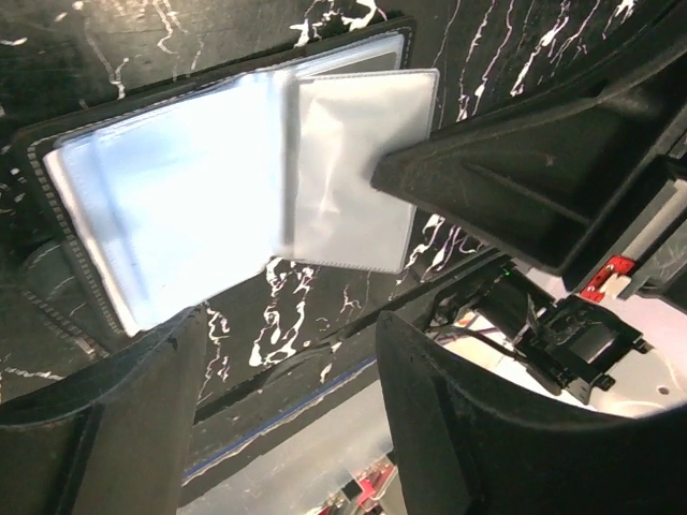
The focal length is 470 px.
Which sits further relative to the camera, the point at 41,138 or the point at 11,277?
the point at 11,277

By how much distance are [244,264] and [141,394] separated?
0.14m

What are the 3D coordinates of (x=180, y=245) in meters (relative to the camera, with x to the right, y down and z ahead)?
(-0.067, -0.005, 0.184)

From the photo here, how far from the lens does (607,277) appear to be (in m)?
0.17

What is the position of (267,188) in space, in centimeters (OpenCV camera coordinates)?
(-3.3, -2.9, 19.5)

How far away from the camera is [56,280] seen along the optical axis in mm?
159

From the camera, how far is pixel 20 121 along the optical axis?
12.0cm

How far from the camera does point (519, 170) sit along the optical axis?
0.17 metres

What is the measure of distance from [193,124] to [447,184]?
0.10 metres

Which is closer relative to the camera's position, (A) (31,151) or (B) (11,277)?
(A) (31,151)

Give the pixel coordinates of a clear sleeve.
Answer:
(348,172)

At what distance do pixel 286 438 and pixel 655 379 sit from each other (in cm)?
32.7

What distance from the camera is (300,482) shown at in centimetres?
58.1

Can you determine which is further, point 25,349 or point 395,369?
point 25,349

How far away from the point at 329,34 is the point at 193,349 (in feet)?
0.41

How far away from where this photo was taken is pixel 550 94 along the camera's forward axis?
16.5cm

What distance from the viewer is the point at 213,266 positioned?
20.4cm

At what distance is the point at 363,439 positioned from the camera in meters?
0.65
